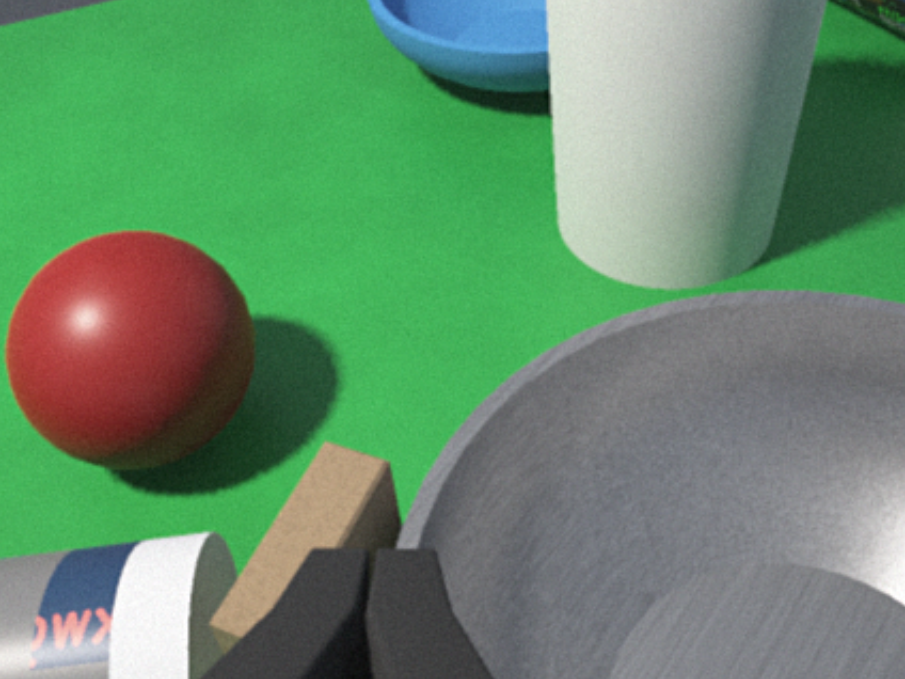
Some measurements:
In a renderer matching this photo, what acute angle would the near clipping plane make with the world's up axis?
roughly 46 deg
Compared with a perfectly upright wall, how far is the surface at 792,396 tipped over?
roughly 31 deg
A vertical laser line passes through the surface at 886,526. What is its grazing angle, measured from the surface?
roughly 57 deg
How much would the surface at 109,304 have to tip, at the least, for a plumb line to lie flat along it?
roughly 66 deg
